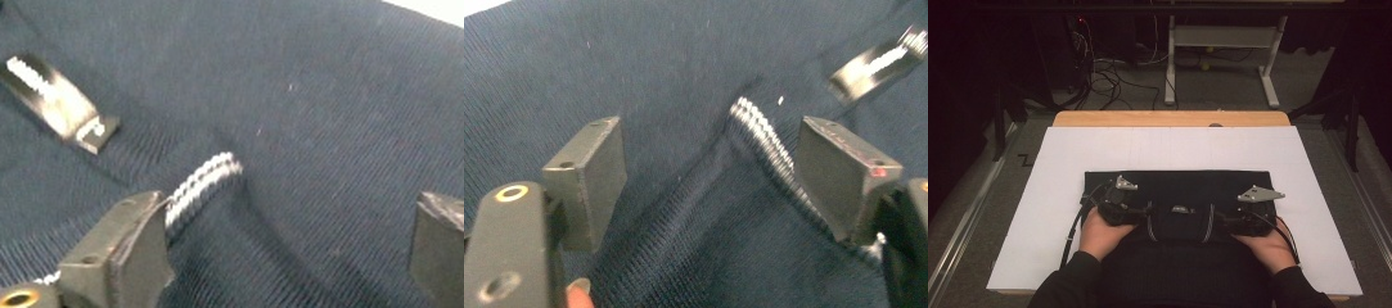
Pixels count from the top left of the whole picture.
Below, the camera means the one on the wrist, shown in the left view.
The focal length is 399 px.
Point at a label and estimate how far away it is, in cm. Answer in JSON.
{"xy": [54, 99], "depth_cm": 14.3}
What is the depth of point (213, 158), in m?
0.13
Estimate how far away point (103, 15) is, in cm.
18.1
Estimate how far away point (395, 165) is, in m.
0.14
